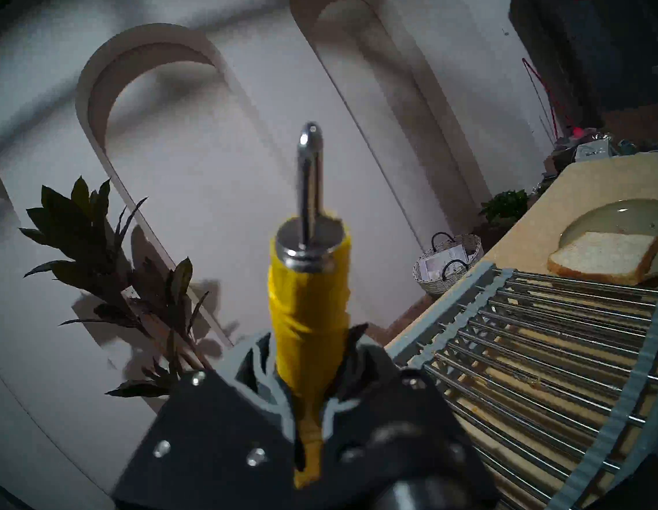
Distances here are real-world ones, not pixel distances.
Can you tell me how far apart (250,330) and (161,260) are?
65.9cm

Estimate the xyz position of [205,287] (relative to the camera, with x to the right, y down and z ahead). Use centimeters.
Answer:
(-68.8, 18.5, 153.0)

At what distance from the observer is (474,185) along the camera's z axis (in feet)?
7.014

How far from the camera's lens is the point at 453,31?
1.899 meters

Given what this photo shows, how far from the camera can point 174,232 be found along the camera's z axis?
144.8 centimetres

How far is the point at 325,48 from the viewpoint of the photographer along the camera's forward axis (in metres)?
1.719

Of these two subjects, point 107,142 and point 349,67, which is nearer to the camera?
point 107,142

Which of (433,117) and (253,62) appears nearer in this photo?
(253,62)

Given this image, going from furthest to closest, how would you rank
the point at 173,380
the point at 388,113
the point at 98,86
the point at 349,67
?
the point at 388,113 > the point at 349,67 > the point at 98,86 > the point at 173,380

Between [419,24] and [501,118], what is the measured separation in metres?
0.985

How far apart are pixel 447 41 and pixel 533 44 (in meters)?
1.924

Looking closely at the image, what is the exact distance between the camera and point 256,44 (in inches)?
53.78

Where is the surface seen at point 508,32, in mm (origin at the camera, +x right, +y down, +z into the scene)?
(1976, -2367, 2497)

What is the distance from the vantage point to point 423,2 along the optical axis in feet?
5.869

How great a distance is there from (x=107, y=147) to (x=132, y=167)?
176 mm

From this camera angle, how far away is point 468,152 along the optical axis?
79.35 inches

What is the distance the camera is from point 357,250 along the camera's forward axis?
1680 millimetres

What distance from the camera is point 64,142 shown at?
3.433 feet

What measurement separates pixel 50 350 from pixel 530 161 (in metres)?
3.663

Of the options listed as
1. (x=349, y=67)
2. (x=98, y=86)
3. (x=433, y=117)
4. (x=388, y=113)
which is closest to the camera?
(x=98, y=86)

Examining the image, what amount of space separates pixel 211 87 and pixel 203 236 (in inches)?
33.84

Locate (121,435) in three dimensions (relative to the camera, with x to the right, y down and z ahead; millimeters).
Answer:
(-1175, 1051, 1352)
